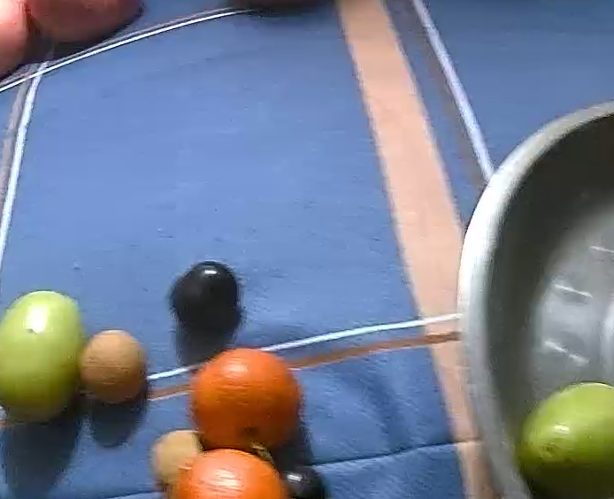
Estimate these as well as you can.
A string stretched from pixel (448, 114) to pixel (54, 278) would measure 0.196 m.
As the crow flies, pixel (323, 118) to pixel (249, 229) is 0.068 m.
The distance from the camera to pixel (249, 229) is 0.226 m.
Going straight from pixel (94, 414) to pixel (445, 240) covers 0.154 m.
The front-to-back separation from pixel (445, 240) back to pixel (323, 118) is 0.042 m.
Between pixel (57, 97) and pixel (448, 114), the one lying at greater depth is pixel (57, 97).
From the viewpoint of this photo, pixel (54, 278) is 0.229 m away.
